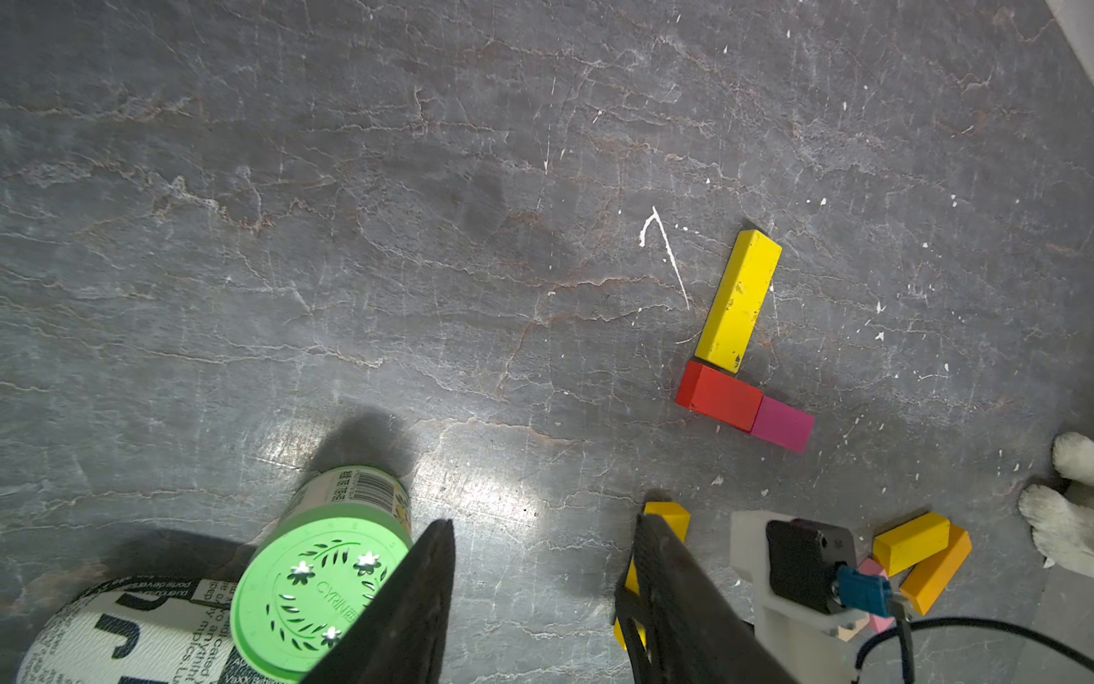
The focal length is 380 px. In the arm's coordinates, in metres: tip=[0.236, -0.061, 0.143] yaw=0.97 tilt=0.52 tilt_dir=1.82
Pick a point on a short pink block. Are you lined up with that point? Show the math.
Short pink block: at (784, 426)
Going straight down, the gripper lands at: (463, 405)
Gap right in the image ≈ 0.229 m
Gap up in the image ≈ -0.032 m
Image right, in the arm's axes = (cos(yaw), sin(yaw)) = (cos(0.97), sin(0.97)) = (0.565, 0.825)
Image up, in the arm's axes = (-sin(yaw), cos(yaw)) = (-0.825, 0.565)
Move = gap right × image right + gap up × image up = 0.229 × (0.565, 0.825) + (-0.032) × (-0.825, 0.565) = (0.156, 0.171) m
New position = tip + move = (0.236, -0.061) + (0.156, 0.171) = (0.392, 0.110) m
Distance to move = √(0.156² + 0.171²) = 0.231 m
Lined up (within 0.02 m)? 0.231 ≥ 0.02, so no
